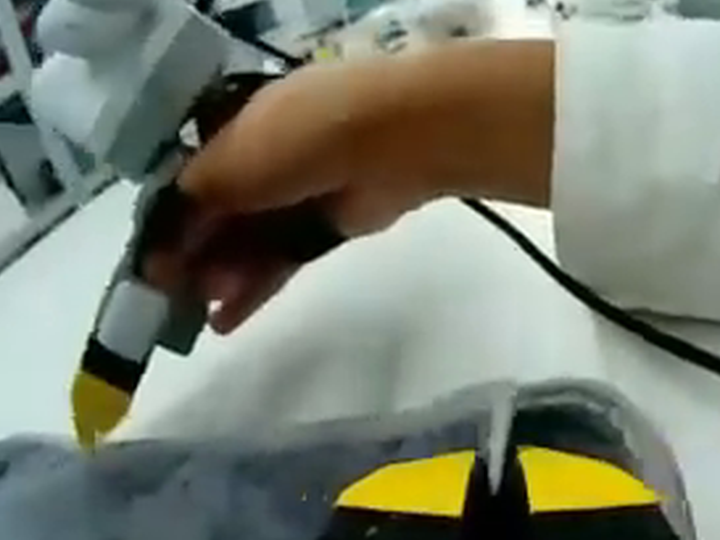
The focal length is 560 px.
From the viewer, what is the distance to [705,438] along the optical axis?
129 millimetres

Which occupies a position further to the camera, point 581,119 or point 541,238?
point 541,238

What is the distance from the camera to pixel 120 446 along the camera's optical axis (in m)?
0.23

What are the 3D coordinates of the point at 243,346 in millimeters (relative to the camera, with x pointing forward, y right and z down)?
(295, -63, 41)

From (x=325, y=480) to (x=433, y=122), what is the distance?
12.0cm

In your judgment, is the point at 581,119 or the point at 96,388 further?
the point at 96,388

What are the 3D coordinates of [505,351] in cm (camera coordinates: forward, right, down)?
(20.3, 5.3, 3.1)

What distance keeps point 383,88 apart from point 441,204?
177 mm

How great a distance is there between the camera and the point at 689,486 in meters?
0.12

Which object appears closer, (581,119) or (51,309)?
(581,119)

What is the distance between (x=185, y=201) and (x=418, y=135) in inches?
3.32

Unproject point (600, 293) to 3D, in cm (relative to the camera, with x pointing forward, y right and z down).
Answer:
(18.0, 8.1, 0.9)

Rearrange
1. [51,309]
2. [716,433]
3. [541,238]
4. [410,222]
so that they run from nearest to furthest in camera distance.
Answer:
1. [716,433]
2. [541,238]
3. [410,222]
4. [51,309]

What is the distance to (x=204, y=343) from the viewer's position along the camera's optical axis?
0.32 m

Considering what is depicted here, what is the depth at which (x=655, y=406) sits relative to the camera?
148mm

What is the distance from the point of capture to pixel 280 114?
18.2 centimetres

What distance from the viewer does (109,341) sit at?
20.2 cm

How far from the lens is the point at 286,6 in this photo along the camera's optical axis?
462.5 cm

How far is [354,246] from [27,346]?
367 mm

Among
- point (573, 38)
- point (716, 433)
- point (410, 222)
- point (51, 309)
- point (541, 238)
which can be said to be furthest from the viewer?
point (51, 309)

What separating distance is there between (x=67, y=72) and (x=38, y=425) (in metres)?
0.25

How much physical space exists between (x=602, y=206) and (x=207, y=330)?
0.816 ft

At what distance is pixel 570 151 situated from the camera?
15.1 cm
